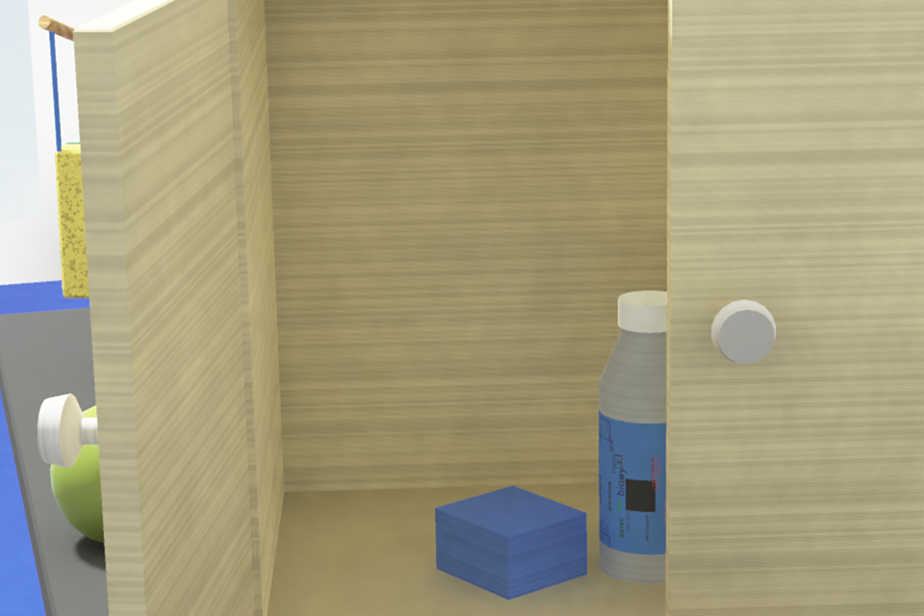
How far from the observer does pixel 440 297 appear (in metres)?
1.198

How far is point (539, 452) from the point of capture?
1.222m

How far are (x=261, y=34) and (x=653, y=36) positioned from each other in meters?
0.204

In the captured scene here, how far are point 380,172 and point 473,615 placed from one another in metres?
0.257

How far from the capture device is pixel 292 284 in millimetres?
1194

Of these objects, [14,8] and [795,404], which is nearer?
[795,404]

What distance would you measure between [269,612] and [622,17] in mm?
357

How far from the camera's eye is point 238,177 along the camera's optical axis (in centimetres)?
97.3

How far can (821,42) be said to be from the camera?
952 mm

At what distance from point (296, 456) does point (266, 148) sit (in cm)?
17.9

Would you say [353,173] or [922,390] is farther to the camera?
[353,173]

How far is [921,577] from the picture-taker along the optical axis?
3.325ft

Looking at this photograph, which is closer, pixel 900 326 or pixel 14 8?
pixel 900 326

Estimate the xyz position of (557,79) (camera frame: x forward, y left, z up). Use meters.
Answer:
(1.171, -0.050, 0.119)

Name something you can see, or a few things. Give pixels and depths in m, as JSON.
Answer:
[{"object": "block", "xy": [511, 542], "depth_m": 1.059}]

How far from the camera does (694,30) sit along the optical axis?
0.949m

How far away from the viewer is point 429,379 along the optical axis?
3.968 feet

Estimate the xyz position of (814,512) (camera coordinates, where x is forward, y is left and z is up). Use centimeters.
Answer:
(100.4, -15.7, -9.1)
